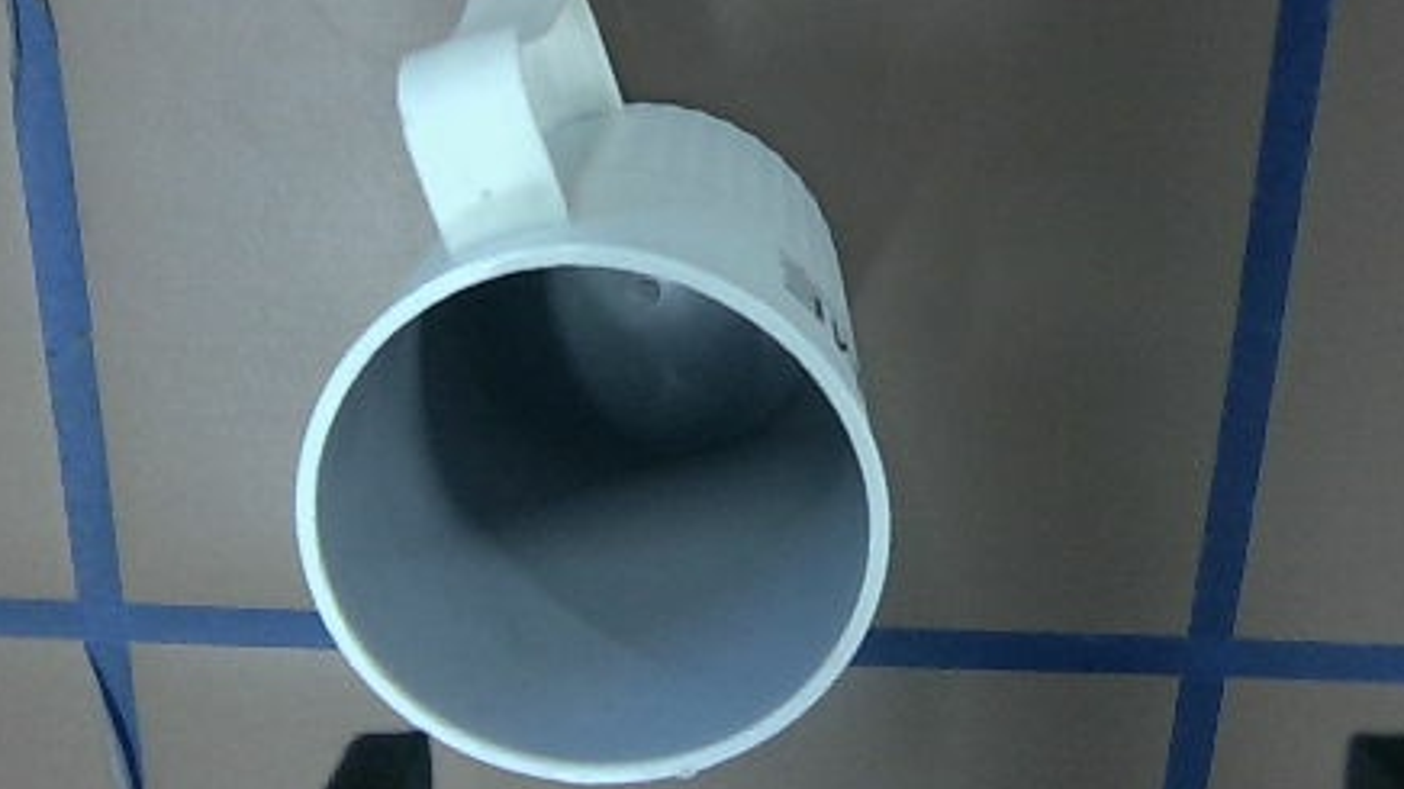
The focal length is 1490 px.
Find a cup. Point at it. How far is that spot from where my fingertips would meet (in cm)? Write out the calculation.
Where the fingertips would meet: pixel (877, 768), depth ≈ 16.0 cm
Cup: pixel (578, 574), depth ≈ 24.3 cm
Ahead = object depth - fingertip depth = 24.3 - 16.0 = 8.3 cm
Right of the fingertips ≈ -4.3 cm
Down from the fingertips ≈ -0.2 cm
Distance = sqrt(ahead^2 + right^2 + down^2) = sqrt(8.3^2 + (-4.3)^2 + (-0.2)^2) = 9.3 cm
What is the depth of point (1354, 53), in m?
0.257
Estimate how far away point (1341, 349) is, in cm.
27.6
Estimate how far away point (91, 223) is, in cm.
26.8
